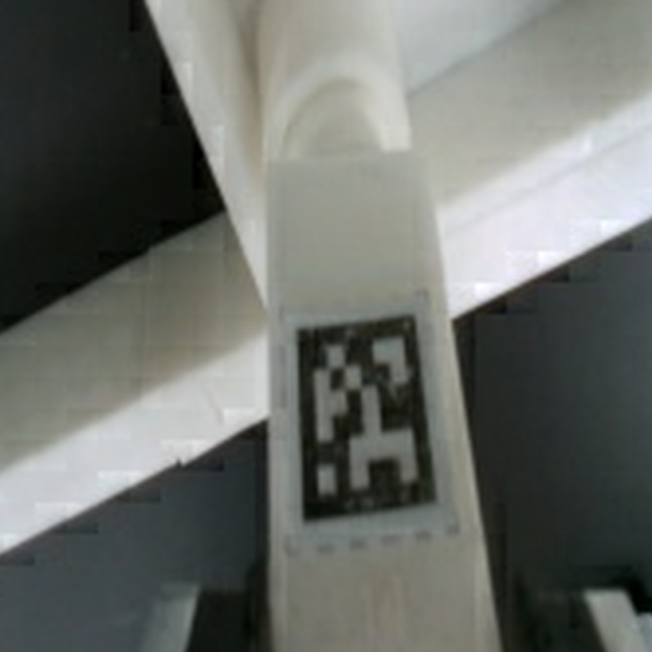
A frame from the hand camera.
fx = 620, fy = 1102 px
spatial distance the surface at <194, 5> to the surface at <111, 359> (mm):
79
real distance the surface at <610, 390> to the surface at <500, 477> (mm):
52
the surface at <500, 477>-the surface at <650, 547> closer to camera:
surface at <500, 477>
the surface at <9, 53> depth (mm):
152
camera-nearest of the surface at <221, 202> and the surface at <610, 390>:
surface at <221, 202>
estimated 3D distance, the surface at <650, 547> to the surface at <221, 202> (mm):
275
